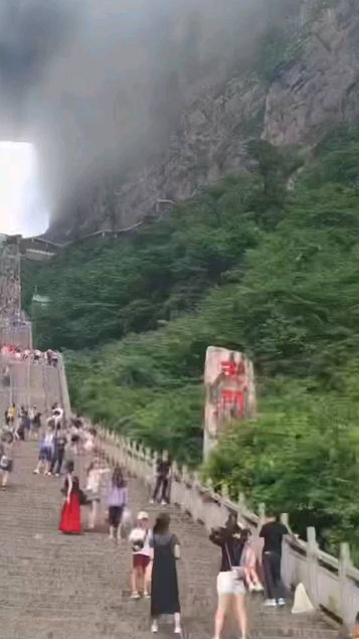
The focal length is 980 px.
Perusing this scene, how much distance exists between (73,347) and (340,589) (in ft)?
170

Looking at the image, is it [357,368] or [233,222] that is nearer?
[357,368]

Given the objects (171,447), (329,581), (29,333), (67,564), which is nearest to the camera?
(329,581)

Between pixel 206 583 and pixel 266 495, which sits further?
pixel 266 495

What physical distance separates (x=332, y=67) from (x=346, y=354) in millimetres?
38608

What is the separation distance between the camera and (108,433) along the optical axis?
28.7m

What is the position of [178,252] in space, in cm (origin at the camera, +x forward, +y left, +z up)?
(5306, 6, 364)

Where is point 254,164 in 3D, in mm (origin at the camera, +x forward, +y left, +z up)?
(63643, -4884, 10028)

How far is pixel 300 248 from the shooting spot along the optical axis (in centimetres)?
3575

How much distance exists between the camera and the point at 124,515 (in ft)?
46.1

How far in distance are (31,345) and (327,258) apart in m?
36.8

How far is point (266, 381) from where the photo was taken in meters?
26.7

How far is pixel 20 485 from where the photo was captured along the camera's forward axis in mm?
19143

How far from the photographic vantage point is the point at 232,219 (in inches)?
2042

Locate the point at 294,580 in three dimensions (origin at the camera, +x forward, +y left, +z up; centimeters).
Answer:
(1112, -130, -296)

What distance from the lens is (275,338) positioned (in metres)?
29.0

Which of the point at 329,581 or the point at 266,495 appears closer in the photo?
the point at 329,581

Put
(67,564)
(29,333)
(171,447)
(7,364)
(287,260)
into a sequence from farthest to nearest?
(29,333)
(7,364)
(287,260)
(171,447)
(67,564)

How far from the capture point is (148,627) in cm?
883

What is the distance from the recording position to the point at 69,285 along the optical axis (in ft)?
227

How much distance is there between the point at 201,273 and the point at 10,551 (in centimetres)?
3842

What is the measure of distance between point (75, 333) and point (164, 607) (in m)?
52.6

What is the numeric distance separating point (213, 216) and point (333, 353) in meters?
28.4
